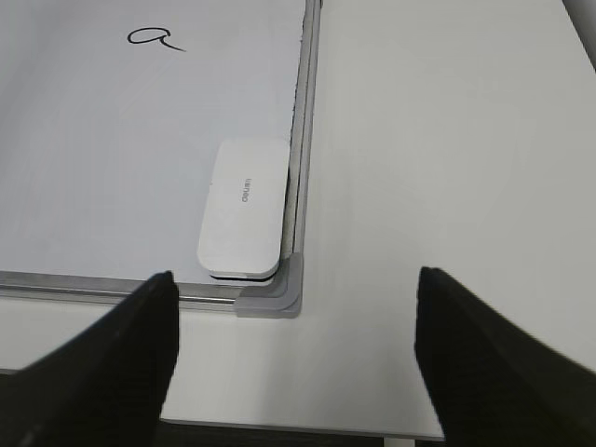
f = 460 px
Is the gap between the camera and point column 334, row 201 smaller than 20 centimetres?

No.

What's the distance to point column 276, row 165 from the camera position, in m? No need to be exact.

0.38 metres.

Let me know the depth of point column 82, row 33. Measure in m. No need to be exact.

0.53 metres.

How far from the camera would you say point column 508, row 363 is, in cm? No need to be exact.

8 centimetres.

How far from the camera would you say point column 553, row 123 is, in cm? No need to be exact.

44 centimetres.

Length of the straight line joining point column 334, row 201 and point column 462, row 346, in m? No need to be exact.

0.30 metres.

